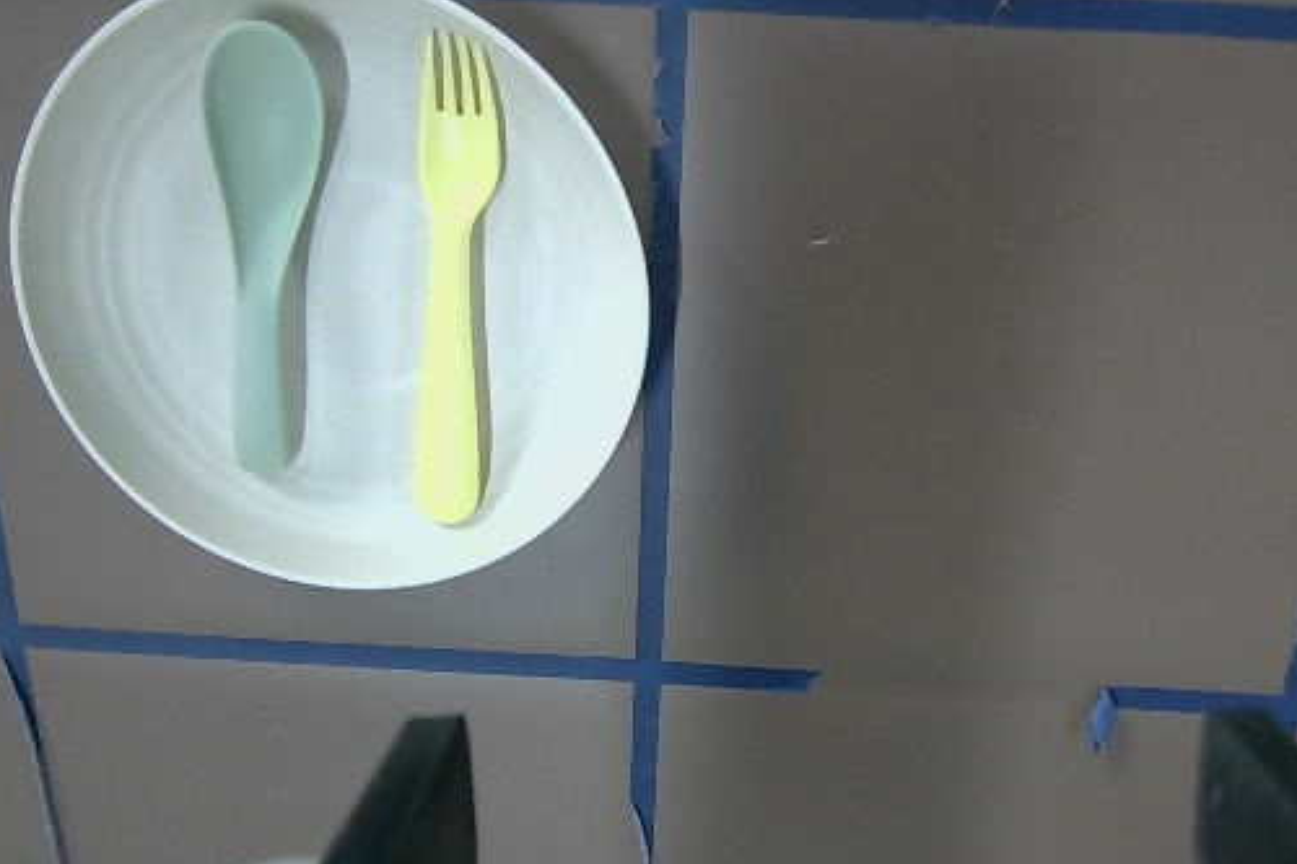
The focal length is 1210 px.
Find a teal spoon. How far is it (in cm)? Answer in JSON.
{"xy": [265, 112], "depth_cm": 37.6}
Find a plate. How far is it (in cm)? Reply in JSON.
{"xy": [120, 258], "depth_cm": 39.6}
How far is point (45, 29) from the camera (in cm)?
37.7
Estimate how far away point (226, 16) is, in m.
0.371
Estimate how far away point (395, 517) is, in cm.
42.2
